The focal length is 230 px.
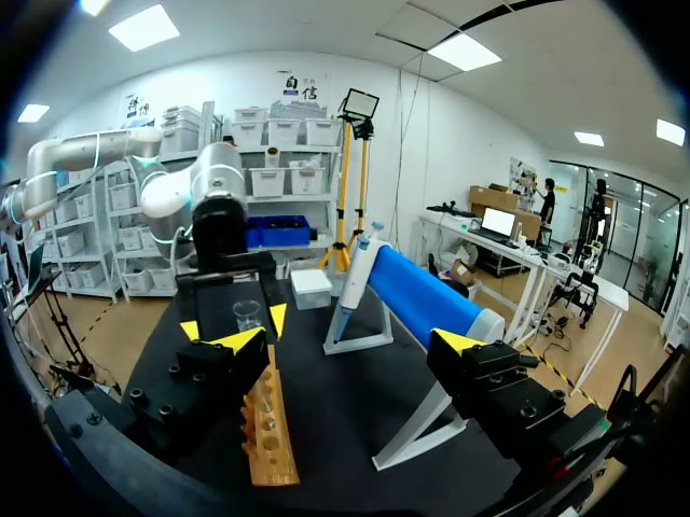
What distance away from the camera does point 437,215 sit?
2.26m

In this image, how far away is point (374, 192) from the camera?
2544 mm

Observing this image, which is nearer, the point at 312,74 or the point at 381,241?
the point at 381,241

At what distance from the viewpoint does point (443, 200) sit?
2888 millimetres

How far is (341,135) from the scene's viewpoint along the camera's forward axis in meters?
1.78

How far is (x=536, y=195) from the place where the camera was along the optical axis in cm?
356.7

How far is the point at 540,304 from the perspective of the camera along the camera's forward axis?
196.2 centimetres

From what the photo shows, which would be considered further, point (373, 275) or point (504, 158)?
point (504, 158)

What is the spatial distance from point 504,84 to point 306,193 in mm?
2827

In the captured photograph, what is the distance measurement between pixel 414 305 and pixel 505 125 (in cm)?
435.0

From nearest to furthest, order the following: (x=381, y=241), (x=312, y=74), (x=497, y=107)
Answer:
(x=381, y=241), (x=312, y=74), (x=497, y=107)

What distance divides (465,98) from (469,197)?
155.0cm

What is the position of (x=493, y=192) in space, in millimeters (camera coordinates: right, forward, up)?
(2058, 2716, 847)

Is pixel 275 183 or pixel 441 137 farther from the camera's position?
pixel 441 137

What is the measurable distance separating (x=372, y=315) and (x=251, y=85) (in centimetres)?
247.0

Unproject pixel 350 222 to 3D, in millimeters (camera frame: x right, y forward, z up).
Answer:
(15, 2535, 324)

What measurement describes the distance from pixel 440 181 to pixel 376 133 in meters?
1.09

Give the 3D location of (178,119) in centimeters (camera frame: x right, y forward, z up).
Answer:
(-142.1, 124.1, 110.0)

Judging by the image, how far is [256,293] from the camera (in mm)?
695

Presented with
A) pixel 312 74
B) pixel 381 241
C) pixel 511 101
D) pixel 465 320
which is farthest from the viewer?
pixel 511 101

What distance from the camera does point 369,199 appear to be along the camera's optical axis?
2.55 meters

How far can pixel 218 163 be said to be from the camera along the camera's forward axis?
31.8 cm

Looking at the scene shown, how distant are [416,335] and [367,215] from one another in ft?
7.97
